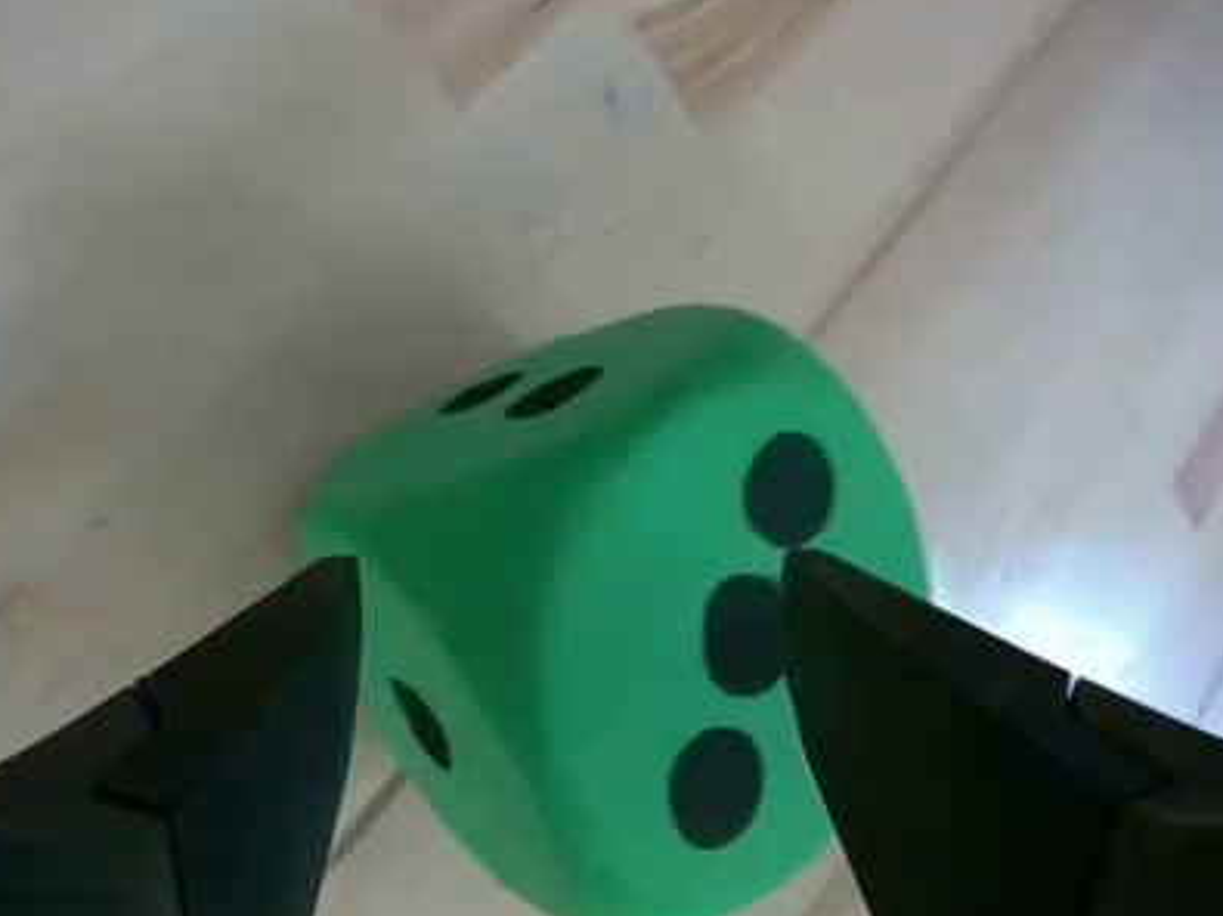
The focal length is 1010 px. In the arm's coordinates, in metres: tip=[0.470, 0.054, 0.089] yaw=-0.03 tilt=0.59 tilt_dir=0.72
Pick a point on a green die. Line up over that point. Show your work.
Green die: at (596, 648)
Going straight down, the gripper lands at: (505, 595)
Offset right in the image ~ 0.011 m
Offset up in the image ~ -0.008 m
Image right, in the arm's axes = (cos(yaw), sin(yaw)) = (cos(-0.03), sin(-0.03)) = (1.000, -0.030)
Image up, in the arm's axes = (-sin(yaw), cos(yaw)) = (0.030, 1.000)
Move = offset right * image right + offset up * image up = 0.011 * (1.000, -0.030) + (-0.008) * (0.030, 1.000) = (0.011, -0.008) m
New position = tip + move = (0.470, 0.054) + (0.011, -0.008) = (0.481, 0.046) m
Length of the move = sqrt(0.011**2 + (-0.008)**2) = 0.014 m
Lined up to begin with (within 0.02 m)? 0.014 < 0.02, so yes
